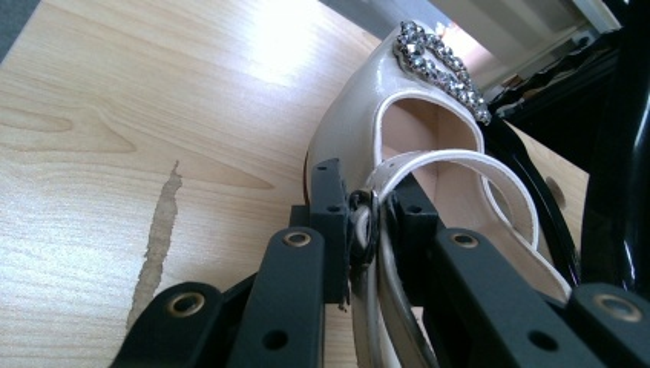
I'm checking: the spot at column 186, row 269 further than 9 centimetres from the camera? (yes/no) yes
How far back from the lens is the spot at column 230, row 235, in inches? about 6.5 inches
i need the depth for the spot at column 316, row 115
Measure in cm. about 23.4 centimetres
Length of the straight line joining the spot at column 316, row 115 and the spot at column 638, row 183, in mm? about 175 millimetres
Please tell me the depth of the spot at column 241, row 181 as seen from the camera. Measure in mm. about 181 millimetres
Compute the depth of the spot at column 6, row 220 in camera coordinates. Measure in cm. about 11.9 centimetres
